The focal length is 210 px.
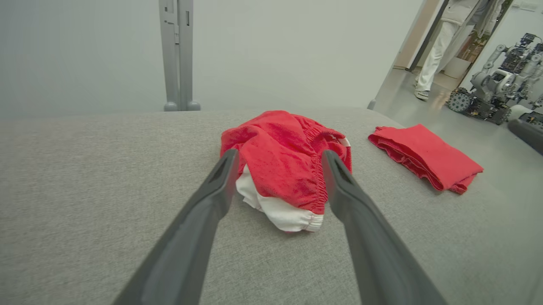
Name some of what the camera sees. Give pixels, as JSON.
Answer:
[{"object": "folded red garment", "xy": [424, 155]}]

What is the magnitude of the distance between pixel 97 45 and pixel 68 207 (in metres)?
0.497

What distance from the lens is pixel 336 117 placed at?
0.505 m

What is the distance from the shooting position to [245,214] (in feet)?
0.720

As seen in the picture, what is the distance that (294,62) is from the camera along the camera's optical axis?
77.4 cm

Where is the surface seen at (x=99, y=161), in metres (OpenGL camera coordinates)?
(-0.203, -0.019, -0.237)

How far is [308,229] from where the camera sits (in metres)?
0.206

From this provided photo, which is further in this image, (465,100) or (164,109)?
(465,100)

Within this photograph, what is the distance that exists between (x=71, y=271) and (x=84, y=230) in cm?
3.5

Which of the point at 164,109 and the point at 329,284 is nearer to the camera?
the point at 329,284

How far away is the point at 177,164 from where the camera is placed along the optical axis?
0.846 feet

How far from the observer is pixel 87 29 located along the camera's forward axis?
466mm

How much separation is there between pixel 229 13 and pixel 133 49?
0.916 feet

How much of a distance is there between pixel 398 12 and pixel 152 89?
1.020m

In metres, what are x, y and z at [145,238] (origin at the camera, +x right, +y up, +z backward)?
(-0.112, -0.082, -0.178)

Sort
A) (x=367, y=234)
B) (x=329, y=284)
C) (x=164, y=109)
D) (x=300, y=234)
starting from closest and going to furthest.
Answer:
(x=367, y=234) < (x=329, y=284) < (x=300, y=234) < (x=164, y=109)

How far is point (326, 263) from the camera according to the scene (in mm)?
198

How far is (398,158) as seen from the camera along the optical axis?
1.243ft
